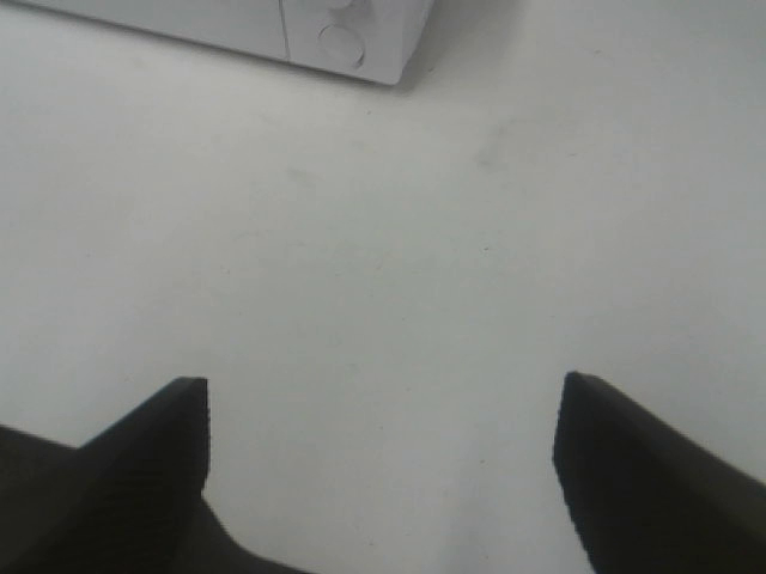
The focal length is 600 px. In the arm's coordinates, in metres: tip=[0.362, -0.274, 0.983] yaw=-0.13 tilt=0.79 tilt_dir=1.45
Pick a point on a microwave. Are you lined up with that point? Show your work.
Microwave: at (360, 38)
Going straight down, the gripper lands at: (374, 496)
Gap right in the picture: about -0.011 m
Gap up in the picture: about 0.319 m
Picture right, in the arm's axes = (cos(yaw), sin(yaw)) = (cos(-0.13), sin(-0.13)) = (0.992, -0.130)
Picture up, in the arm's axes = (-sin(yaw), cos(yaw)) = (0.130, 0.992)
Move = gap right * picture right + gap up * picture up = -0.011 * (0.992, -0.130) + 0.319 * (0.130, 0.992) = (0.031, 0.318) m
New position = tip + move = (0.362, -0.274) + (0.031, 0.318) = (0.393, 0.044) m
Length of the move = sqrt(0.031^2 + 0.318^2) = 0.320 m
Lined up (within 0.02 m)? 0.320 >= 0.02, so no
